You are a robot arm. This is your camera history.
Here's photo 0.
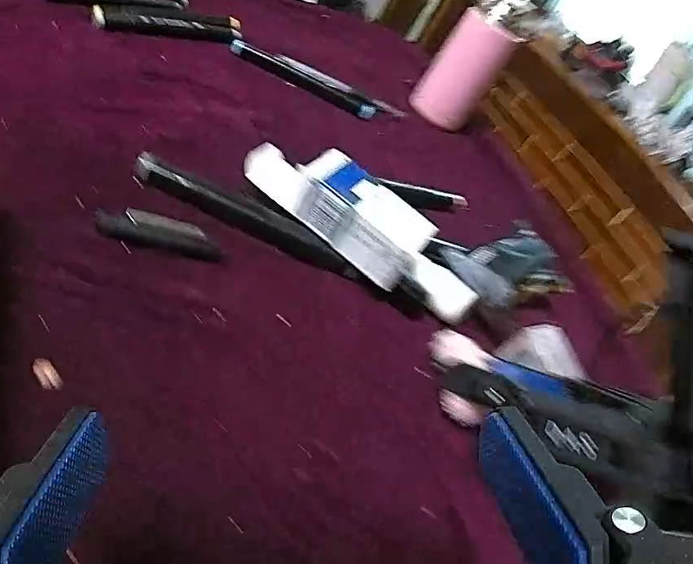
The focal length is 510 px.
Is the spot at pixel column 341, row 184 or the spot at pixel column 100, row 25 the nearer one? The spot at pixel column 341, row 184.
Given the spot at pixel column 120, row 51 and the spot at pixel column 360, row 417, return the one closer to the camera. The spot at pixel column 360, row 417.
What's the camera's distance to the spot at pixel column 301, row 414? 229 mm.
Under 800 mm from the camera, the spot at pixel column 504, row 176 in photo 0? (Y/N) Y.
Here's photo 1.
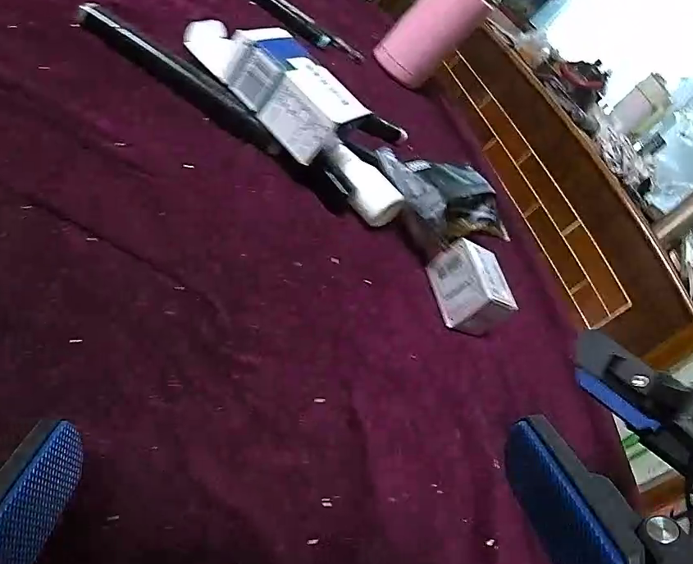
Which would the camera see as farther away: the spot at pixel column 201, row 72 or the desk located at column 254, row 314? The spot at pixel column 201, row 72.
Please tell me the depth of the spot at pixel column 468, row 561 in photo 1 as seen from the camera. 206 mm.
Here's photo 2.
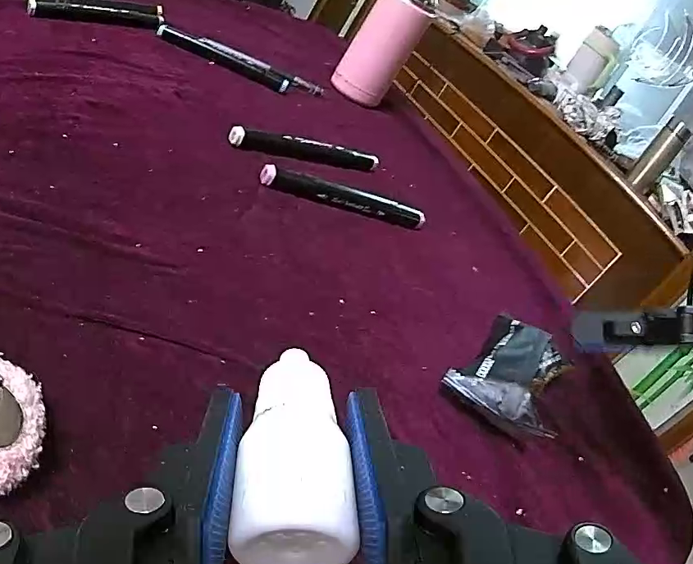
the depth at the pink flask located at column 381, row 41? 530 mm.
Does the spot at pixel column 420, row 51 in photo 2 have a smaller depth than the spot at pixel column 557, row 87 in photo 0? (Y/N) N.
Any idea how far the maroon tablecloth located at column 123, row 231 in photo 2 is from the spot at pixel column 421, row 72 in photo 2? 1167 mm.
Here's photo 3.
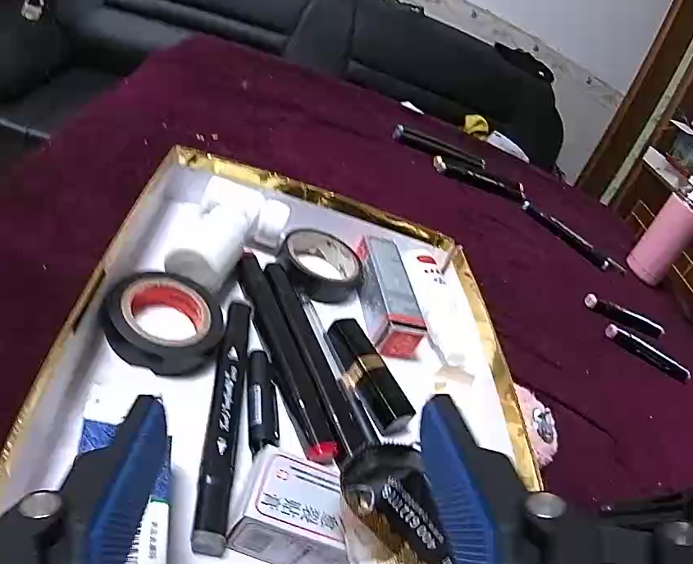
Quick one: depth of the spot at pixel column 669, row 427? 401 mm.
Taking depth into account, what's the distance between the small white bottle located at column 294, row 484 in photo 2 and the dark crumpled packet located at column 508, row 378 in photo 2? 225 mm.
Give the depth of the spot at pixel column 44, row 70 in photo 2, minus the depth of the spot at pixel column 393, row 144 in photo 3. -326 mm.
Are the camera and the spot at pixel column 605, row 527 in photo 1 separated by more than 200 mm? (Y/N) N.
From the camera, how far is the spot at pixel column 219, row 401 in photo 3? 214 mm.
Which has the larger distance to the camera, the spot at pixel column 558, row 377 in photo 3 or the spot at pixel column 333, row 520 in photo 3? The spot at pixel column 558, row 377 in photo 3.
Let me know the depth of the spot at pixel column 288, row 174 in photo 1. 281 mm.
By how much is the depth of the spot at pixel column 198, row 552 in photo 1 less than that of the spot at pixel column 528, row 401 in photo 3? 162 mm.
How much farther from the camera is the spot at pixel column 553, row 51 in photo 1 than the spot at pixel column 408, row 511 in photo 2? 1061 mm.
